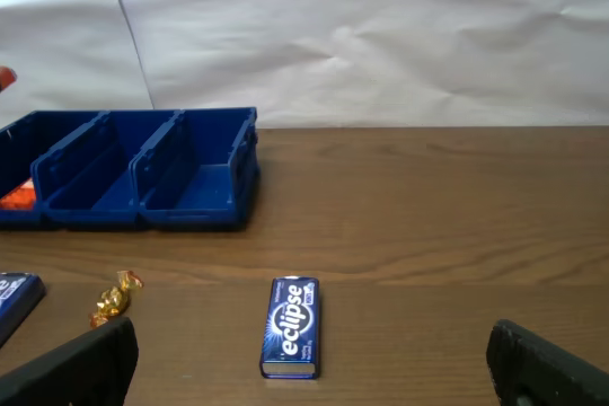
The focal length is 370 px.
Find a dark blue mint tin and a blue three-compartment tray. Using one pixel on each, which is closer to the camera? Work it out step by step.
Dark blue mint tin: pixel (289, 355), depth: about 24.9 cm
Blue three-compartment tray: pixel (153, 168), depth: about 38.7 cm
Comparison: 24.9 < 38.7
Closer: dark blue mint tin
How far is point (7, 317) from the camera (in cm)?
28.8
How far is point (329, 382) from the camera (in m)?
0.256
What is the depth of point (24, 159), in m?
0.450
